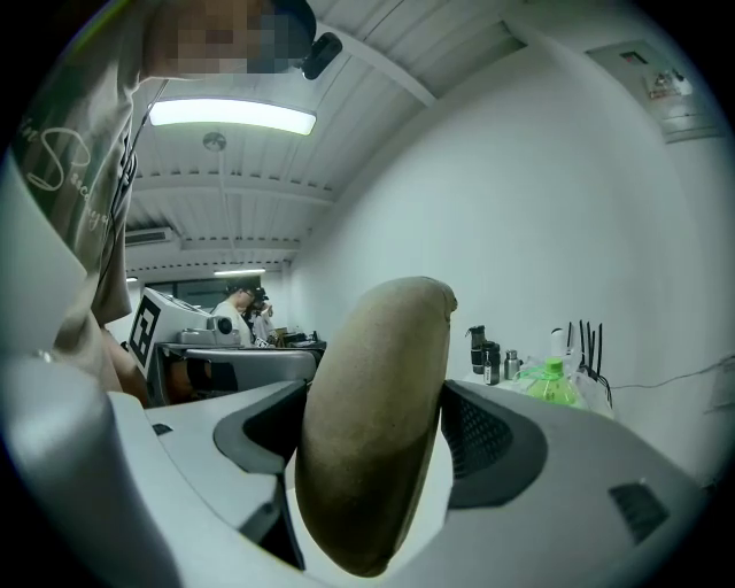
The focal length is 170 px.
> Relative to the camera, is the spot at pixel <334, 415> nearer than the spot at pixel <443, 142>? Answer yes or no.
Yes.
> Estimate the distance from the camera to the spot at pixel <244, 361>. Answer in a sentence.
I'd say 3.9 inches.
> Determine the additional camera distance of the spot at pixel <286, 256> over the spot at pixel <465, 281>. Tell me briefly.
123.3 inches.
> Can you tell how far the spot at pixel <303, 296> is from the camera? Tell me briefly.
Looks like 138.8 inches.
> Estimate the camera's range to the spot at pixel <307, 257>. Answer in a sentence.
It's about 127.1 inches away.
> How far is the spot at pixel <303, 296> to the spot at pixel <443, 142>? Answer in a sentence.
They're about 134.1 inches apart.
